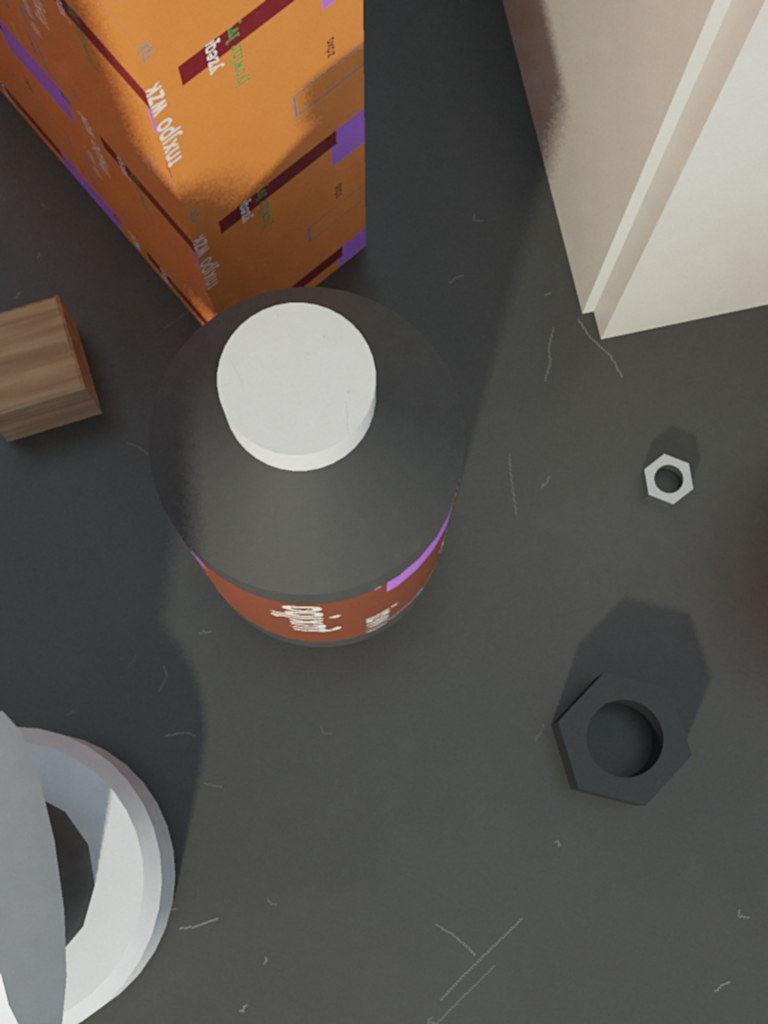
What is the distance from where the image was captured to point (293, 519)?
1.025ft

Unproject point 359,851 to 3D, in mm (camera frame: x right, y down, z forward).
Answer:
(-7, 94, 422)

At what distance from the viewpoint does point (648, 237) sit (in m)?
0.373

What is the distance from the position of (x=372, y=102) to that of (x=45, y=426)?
0.459 feet

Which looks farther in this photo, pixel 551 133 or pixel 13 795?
pixel 551 133

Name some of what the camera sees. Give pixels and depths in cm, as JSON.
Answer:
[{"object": "nut", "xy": [660, 727], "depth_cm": 41.3}]

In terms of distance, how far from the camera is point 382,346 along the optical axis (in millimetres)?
321

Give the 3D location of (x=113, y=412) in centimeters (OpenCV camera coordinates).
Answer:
(-7.9, -2.9, 44.5)

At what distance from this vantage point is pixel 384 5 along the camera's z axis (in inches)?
18.54

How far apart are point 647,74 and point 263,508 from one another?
126 mm

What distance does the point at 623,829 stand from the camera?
423 millimetres

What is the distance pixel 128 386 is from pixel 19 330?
39mm

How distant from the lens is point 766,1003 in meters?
0.415

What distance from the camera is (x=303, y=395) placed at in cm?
28.8

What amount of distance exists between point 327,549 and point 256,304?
0.058 m

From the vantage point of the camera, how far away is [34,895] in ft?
0.899

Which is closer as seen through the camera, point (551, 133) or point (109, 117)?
point (109, 117)

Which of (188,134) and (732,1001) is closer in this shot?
(188,134)
